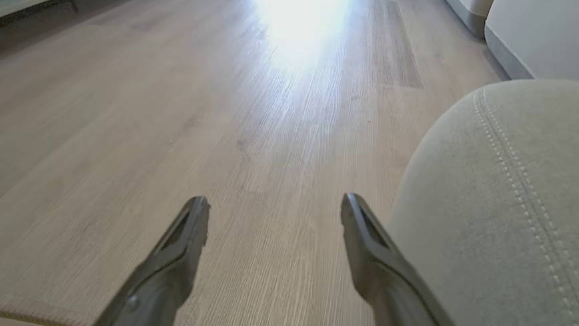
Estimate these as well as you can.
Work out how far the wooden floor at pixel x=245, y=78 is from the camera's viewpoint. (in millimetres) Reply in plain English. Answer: The estimated depth of the wooden floor at pixel x=245, y=78 from the camera is 1081 mm.
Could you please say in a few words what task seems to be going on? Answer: Moving the gripper over the floor
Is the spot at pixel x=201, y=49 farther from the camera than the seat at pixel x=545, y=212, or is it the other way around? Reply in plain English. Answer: When the spot at pixel x=201, y=49 and the seat at pixel x=545, y=212 are compared by camera distance, the farther is the spot at pixel x=201, y=49.
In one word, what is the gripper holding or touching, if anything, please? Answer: Nothing
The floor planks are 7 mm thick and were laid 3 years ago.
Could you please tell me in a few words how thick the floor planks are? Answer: 7 mm
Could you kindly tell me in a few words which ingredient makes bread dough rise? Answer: Yeast
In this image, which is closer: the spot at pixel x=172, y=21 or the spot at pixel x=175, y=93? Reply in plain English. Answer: Depth-wise, of the spot at pixel x=172, y=21 and the spot at pixel x=175, y=93, the nearer is the spot at pixel x=175, y=93.
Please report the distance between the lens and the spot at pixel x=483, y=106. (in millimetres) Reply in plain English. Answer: The distance from the camera to the spot at pixel x=483, y=106 is 308 mm.
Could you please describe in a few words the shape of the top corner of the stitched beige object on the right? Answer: Smoothly rounded
